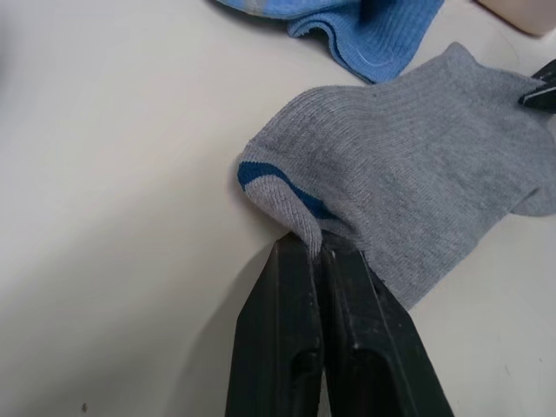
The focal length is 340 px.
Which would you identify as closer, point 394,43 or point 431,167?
point 431,167

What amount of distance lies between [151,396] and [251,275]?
3.6 cm

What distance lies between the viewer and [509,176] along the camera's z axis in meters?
0.14

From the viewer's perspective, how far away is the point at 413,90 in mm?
154

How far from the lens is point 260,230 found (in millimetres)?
100

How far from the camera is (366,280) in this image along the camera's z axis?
69mm

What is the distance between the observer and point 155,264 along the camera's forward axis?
0.09 meters

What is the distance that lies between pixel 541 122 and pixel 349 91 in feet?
0.44

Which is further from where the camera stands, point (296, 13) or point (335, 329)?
point (296, 13)

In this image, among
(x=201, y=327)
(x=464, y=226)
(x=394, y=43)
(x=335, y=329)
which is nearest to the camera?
(x=335, y=329)

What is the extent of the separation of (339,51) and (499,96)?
3.52 inches

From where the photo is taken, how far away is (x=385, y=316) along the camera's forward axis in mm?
64

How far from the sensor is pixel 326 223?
9.6cm

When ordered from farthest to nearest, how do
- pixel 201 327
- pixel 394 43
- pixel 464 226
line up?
pixel 394 43, pixel 464 226, pixel 201 327

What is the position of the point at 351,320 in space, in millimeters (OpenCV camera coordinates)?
(13, 20, 60)

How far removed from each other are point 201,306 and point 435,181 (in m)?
0.09

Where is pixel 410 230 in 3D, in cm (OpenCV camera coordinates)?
(4.0, 0.7, 10.5)

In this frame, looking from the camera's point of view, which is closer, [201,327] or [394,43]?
[201,327]

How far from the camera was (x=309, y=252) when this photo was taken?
0.08 metres

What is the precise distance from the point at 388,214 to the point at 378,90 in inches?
2.43

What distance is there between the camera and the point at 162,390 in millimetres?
76

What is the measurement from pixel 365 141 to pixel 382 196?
0.79 inches

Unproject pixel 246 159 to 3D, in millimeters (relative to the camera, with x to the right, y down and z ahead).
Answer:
(-9, -14, 101)
